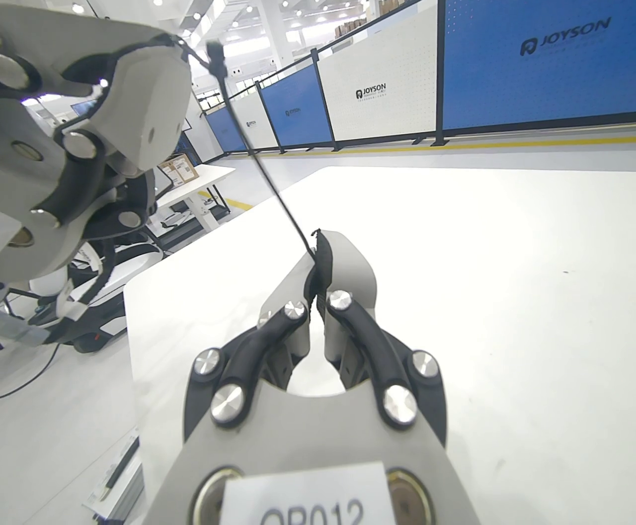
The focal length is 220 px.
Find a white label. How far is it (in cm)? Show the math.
Location: (352, 494)
Edge pixels: (224, 493), (388, 493)
Size in the image = 388 - 224 = 164 px
Physical size ~ 3.2 cm
Distance from the camera = focal length * physical size / size in the image = 220 * 3.2 / 164 = 4.3 cm
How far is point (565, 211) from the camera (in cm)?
26.2
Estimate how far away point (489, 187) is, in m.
0.339
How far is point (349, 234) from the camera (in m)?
0.353
